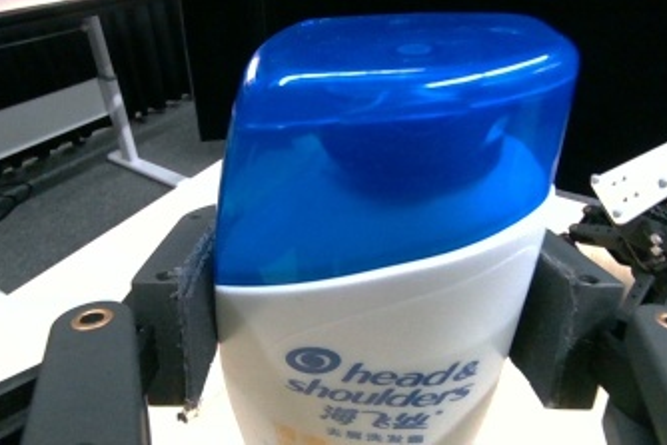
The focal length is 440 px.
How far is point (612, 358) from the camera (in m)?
0.07
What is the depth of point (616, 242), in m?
0.35
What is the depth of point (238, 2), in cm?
147.9
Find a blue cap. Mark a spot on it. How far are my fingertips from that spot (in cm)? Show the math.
Where the fingertips would meet: pixel (352, 234), depth ≈ 11.4 cm
Blue cap: pixel (402, 108), depth ≈ 5.5 cm
Forward = object depth − fingertip depth = 5.5 − 11.4 = -5.9 cm
Right of the fingertips ≈ 0.1 cm
Down from the fingertips ≈ -2.0 cm
Total distance = √(forward² + right² + down²) = √((-5.9)² + 0.1² + (-2.0)²) = 6.2 cm
